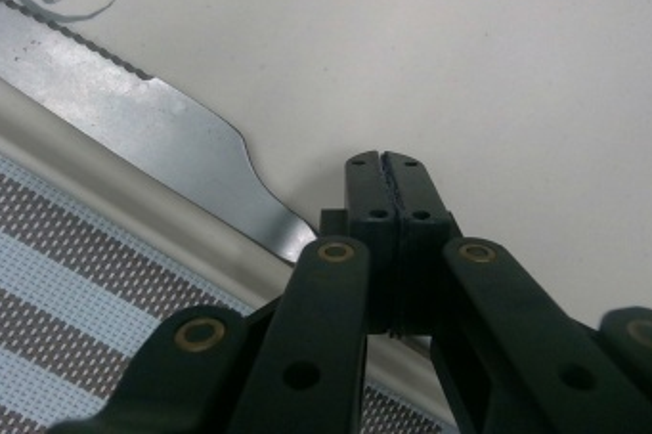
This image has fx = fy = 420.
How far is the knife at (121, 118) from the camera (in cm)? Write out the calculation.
Actual span ≈ 2.0 cm
Endpoints: (105, 144), (149, 77)
Span in pixels = sqrt((149 - 105)^2 + (144 - 77)^2) = 80 px
Distance from the camera = focal length * actual span / span in pixels = 420 * 2.0 / 80 = 10.5 cm
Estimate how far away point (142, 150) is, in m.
0.101
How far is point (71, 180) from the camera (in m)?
0.101
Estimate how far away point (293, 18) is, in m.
0.109
